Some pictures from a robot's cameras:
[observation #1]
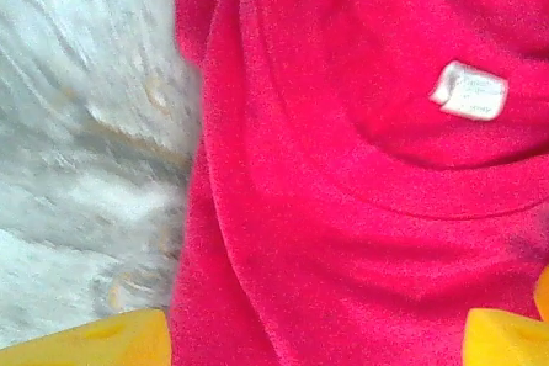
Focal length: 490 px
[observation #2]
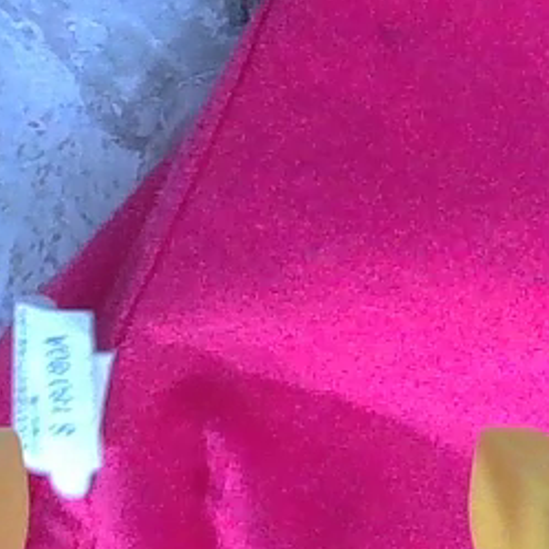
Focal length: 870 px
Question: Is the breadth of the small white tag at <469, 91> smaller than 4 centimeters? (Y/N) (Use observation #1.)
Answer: Y

